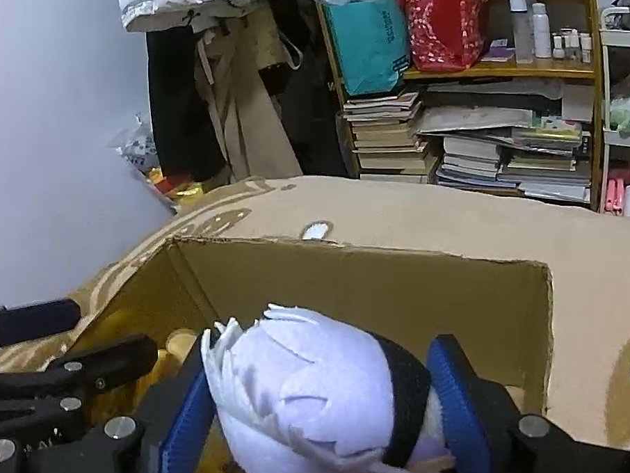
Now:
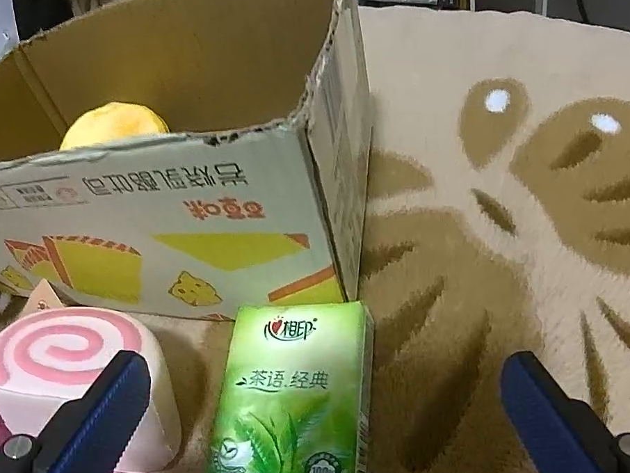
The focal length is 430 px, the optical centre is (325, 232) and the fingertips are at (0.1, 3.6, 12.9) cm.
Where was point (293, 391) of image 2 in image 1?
out of view
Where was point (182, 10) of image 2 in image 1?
[365, 272]
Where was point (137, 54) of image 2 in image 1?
[315, 290]
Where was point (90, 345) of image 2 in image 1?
out of view
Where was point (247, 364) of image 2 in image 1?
out of view
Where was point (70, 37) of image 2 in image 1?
[234, 253]
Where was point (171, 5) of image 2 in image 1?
[353, 264]
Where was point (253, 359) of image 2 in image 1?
out of view
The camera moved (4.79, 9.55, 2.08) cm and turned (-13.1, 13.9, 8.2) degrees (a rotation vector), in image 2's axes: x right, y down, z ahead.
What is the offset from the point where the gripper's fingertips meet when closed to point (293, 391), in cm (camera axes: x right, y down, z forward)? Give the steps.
Match in image 1: out of view, so can't triangulate
Estimated depth ≈ 13.9 cm
Right of the camera ≈ -1.1 cm
Down from the camera ≈ 5.4 cm
Offset = (right, down, depth) - fingertips = (-1.1, 5.4, 13.9) - (0.1, 3.6, 12.9) = (-1.2, 1.8, 1.0) cm
Between the fingers? no
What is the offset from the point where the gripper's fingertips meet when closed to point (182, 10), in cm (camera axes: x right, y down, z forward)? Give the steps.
Match in image 1: (365, 272)
Lens distortion: too large to triangulate
Estimated depth ≈ 21.1 cm
Right of the camera ≈ -8.1 cm
Down from the camera ≈ -12.6 cm
Offset = (right, down, depth) - fingertips = (-8.1, -12.6, 21.1) - (0.1, 3.6, 12.9) = (-8.2, -16.2, 8.2) cm
Between the fingers? no
